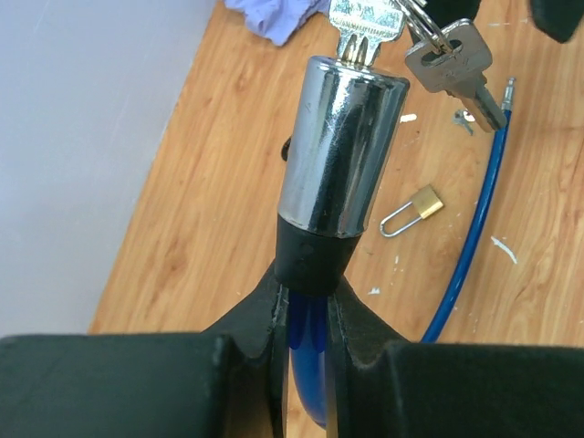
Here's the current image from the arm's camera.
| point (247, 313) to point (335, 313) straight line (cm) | 2.1 |
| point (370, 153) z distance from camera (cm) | 8.9 |
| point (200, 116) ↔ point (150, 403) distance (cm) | 70.0 |
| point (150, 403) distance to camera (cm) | 3.1 |
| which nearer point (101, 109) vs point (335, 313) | point (335, 313) |
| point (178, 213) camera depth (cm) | 64.4 |
